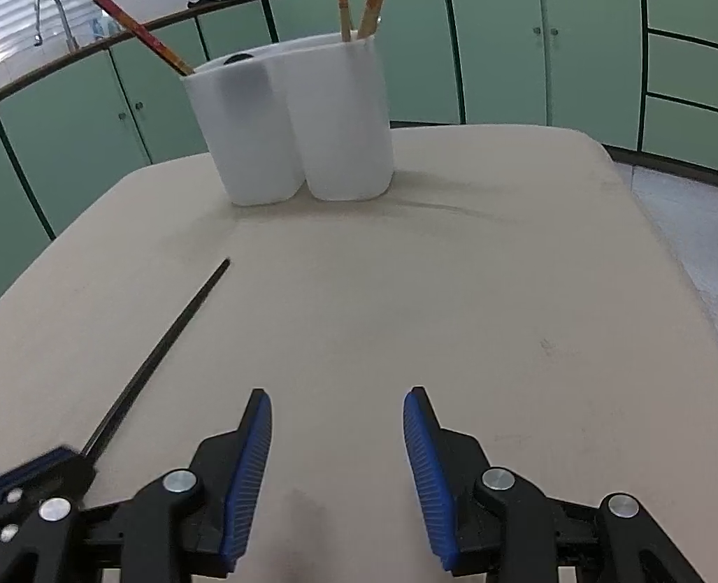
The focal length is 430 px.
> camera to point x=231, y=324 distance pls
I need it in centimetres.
23.7
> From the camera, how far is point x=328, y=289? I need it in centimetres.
24.6
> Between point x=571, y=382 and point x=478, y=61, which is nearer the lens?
point x=571, y=382
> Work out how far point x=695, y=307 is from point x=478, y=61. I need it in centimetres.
157.4
